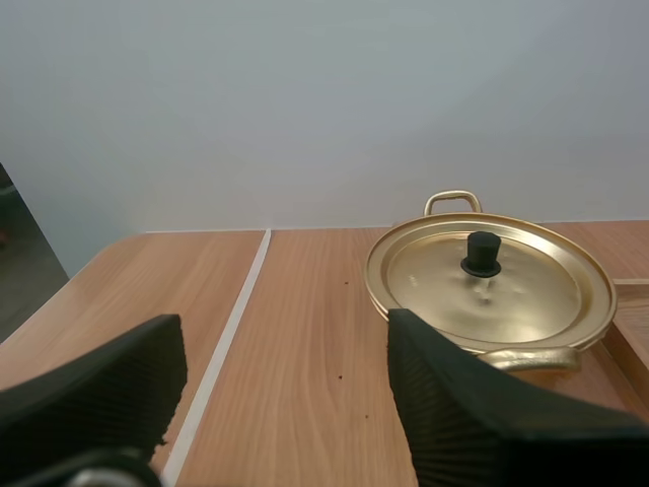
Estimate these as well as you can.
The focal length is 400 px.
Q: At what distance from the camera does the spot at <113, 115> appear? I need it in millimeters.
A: Roughly 454 mm
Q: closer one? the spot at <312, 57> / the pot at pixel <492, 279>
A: The pot at pixel <492, 279>
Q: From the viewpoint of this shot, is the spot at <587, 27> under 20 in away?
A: Yes
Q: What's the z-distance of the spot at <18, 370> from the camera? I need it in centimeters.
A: Roughly 33.5 cm
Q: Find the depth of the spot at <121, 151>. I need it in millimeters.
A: Roughly 478 mm
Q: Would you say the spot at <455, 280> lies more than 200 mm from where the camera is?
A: Yes
